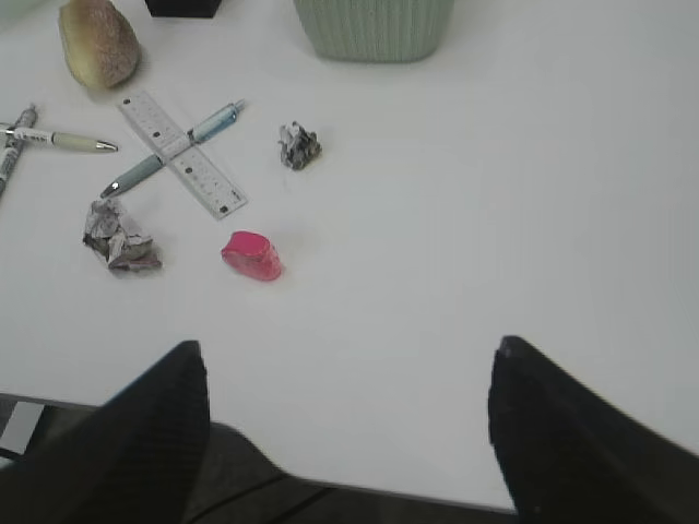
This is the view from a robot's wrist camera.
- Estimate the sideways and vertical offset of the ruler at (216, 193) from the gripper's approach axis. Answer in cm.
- left by 9.9 cm, then down by 7.1 cm
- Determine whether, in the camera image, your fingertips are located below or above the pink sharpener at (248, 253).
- below
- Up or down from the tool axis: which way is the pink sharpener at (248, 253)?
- down
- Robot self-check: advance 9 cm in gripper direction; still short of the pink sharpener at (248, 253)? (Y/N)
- Y
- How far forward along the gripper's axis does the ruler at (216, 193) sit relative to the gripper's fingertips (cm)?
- 31.3 cm
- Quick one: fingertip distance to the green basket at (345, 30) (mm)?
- 415 mm
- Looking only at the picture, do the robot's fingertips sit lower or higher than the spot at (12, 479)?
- higher
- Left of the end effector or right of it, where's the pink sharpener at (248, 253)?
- left
